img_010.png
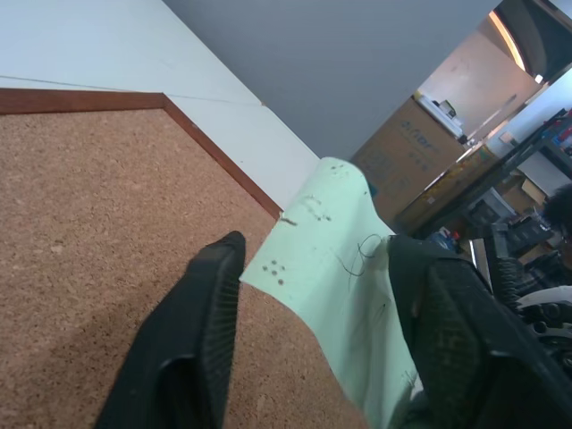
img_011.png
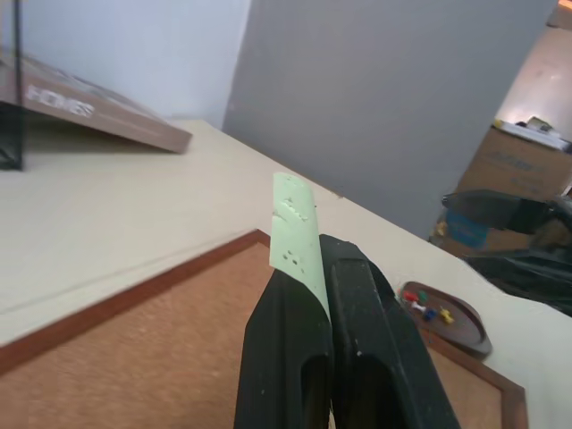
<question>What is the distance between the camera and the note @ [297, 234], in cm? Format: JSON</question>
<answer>{"result_cm": 7.4}</answer>
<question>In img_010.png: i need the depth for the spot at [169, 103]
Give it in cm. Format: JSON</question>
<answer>{"result_cm": 30.2}</answer>
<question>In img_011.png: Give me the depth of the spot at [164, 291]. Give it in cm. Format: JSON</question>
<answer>{"result_cm": 27.5}</answer>
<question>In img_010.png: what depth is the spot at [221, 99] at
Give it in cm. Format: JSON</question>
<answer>{"result_cm": 44.3}</answer>
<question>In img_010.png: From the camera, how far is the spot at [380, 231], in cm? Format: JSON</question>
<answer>{"result_cm": 10.7}</answer>
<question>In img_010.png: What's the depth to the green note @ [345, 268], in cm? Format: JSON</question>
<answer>{"result_cm": 9.3}</answer>
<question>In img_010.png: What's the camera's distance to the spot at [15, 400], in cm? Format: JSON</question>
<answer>{"result_cm": 10.2}</answer>
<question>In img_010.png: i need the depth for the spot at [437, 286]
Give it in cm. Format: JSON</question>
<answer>{"result_cm": 6.9}</answer>
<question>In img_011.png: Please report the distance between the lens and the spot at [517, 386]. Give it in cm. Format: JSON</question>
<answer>{"result_cm": 30.2}</answer>
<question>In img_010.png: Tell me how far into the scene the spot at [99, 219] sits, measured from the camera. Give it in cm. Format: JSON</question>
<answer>{"result_cm": 16.8}</answer>
